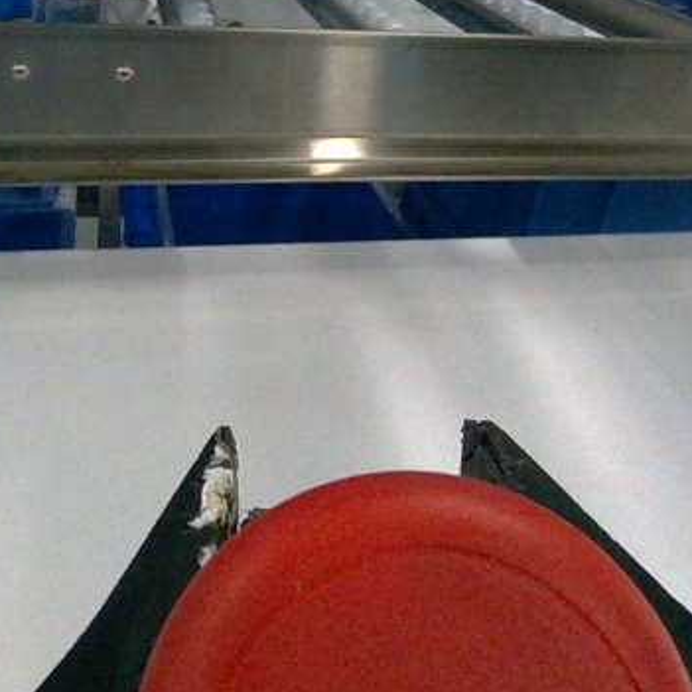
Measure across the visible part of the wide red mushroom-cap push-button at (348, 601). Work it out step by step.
True size: about 3.7 cm
Edges: (180, 601), (643, 601)
Size in pixels = 643 - 180 = 463 px
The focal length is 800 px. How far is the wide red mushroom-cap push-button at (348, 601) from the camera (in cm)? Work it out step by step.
Depth = focal length * true size / size in pixels = 800 * 3.7 / 463 = 6.4 cm
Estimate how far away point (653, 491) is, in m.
0.450
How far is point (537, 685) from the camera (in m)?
0.068
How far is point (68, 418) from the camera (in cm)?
44.9
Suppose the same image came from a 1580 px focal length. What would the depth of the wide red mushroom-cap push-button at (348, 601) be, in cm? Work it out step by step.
Depth = focal length * true size / size in pixels = 1580 * 3.7 / 463 = 12.6 cm
